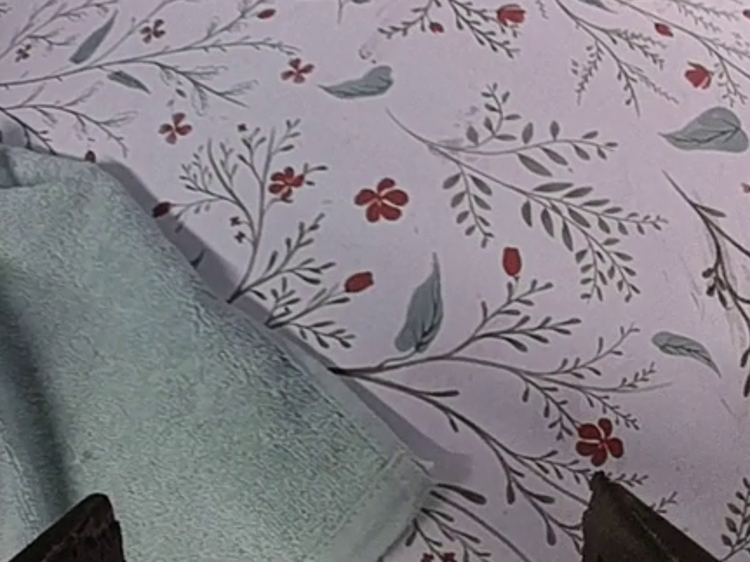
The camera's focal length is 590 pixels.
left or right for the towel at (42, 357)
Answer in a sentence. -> Relative to the end effector, the towel at (42, 357) falls on the left.
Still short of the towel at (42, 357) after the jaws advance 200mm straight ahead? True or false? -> false
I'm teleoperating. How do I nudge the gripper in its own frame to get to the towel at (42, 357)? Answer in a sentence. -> Using the gripper's own axes, the move from the fingertips to the towel at (42, 357) is 117mm left, 45mm down and 100mm forward.
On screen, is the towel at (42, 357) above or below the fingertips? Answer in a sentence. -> The towel at (42, 357) appears above the fingertips in the photo.
